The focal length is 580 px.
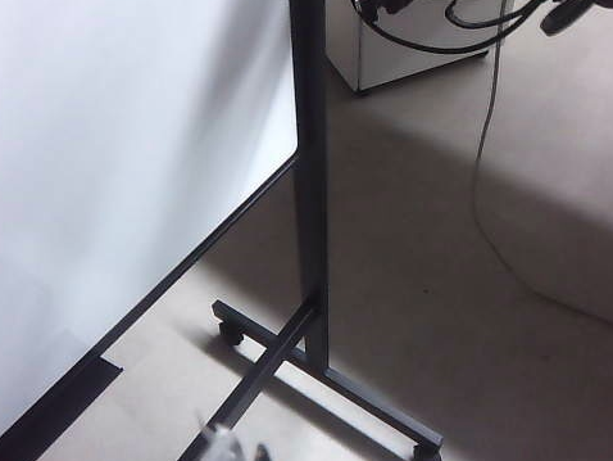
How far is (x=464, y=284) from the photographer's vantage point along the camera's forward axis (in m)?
1.357

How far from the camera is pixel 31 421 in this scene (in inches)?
18.30

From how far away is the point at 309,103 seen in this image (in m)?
0.634

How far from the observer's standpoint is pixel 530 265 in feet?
4.543

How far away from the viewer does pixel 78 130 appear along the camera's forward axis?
39.4 centimetres

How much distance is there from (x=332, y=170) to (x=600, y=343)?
787 mm

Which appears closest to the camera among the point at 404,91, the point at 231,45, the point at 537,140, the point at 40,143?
the point at 40,143

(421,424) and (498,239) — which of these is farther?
(498,239)

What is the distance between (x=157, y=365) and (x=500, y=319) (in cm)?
75.8

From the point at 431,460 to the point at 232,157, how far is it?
0.735 m

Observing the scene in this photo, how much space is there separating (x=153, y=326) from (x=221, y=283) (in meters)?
0.184

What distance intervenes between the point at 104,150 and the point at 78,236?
69 millimetres

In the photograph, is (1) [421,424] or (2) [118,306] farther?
(1) [421,424]

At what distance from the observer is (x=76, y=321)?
47.3cm

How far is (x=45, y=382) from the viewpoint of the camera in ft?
1.549

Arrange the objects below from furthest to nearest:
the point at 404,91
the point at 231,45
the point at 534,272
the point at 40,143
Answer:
the point at 404,91 > the point at 534,272 > the point at 231,45 > the point at 40,143

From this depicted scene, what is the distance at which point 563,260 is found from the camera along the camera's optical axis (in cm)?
138.8

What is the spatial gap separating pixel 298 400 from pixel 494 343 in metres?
0.437

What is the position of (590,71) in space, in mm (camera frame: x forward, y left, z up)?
(1858, -896, 502)

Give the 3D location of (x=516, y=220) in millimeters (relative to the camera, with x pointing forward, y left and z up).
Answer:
(1478, -529, 26)

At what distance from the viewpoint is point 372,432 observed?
113.4 centimetres

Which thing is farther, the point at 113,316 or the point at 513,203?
the point at 513,203

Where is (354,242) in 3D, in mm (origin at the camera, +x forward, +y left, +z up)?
(1458, -121, -29)
